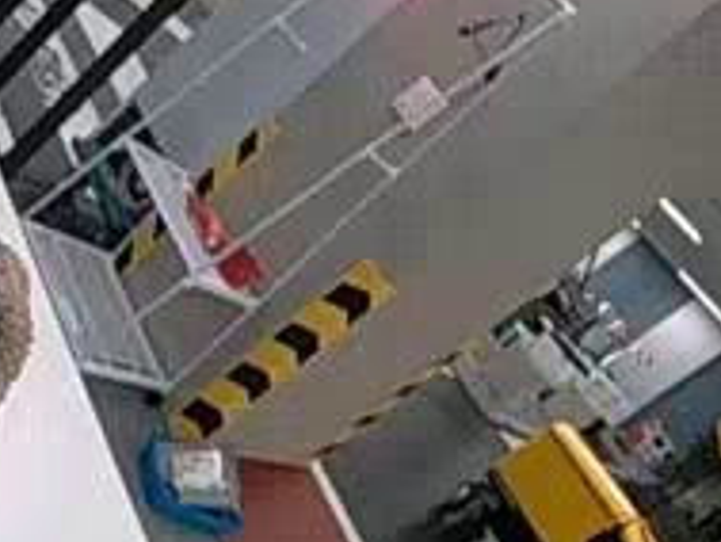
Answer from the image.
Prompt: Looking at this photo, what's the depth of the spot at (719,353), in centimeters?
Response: 1353.3 centimeters or so.

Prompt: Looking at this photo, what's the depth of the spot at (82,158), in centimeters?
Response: 300.2 centimeters or so.

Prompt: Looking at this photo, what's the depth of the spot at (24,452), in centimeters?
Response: 59.8 centimeters or so.

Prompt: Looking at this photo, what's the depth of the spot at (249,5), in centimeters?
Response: 283.9 centimeters or so.

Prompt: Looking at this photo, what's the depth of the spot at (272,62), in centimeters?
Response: 266.9 centimeters or so.

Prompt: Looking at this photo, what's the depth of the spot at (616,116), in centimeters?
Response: 221.2 centimeters or so.

